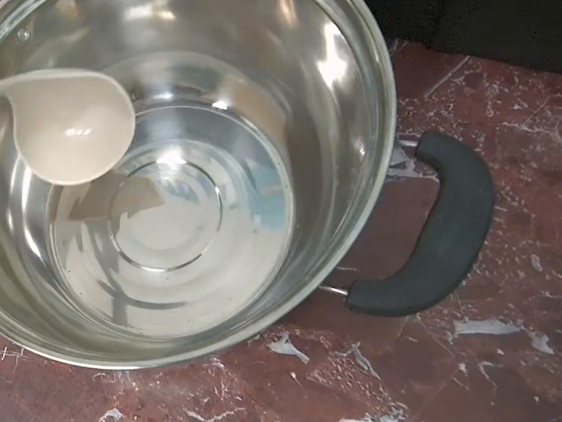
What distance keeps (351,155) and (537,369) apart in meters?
0.16

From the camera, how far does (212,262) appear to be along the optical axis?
355 millimetres

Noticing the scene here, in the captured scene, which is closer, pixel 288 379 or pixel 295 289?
pixel 295 289

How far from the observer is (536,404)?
334 mm

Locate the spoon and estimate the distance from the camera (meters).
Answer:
(77, 136), 0.332 meters

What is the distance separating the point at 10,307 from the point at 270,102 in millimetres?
215

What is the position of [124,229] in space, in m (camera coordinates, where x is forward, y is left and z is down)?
(0.361, 0.116, 0.012)

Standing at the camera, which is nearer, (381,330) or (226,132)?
(381,330)

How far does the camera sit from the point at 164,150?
15.17 inches

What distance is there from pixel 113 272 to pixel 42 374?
8.7cm

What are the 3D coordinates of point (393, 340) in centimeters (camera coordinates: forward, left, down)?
(34.3, -6.4, 7.6)

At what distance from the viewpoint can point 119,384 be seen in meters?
0.32

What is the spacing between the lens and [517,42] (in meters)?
0.40

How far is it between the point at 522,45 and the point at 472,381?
20.5 centimetres

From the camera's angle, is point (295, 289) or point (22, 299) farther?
point (22, 299)

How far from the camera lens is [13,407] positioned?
30.3 centimetres

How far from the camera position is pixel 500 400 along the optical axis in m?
0.33

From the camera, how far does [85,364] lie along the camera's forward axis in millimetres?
209
